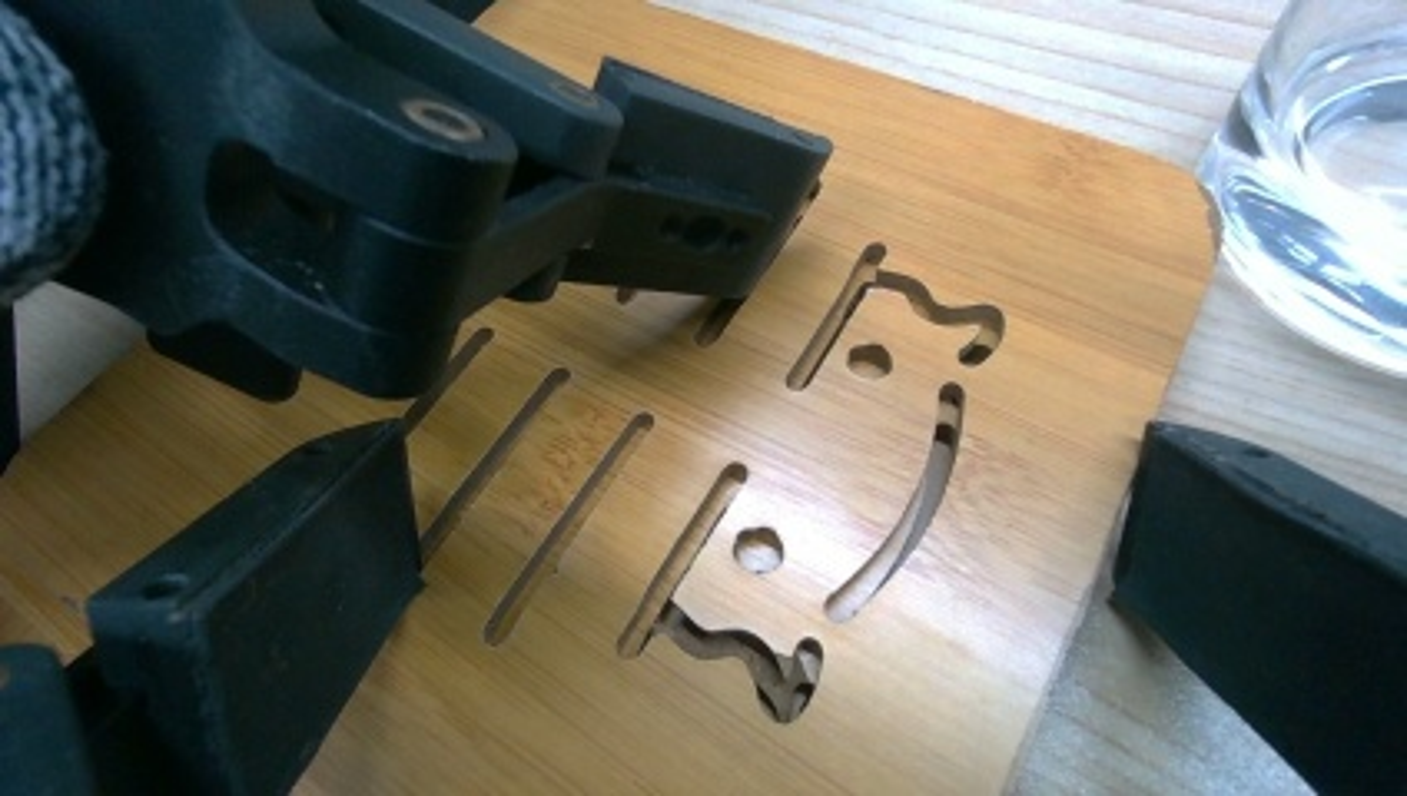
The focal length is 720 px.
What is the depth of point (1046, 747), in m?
0.090
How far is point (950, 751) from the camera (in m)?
0.073
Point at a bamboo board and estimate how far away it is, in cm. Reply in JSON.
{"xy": [1043, 223], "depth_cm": 9.7}
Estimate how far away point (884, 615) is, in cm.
7.9
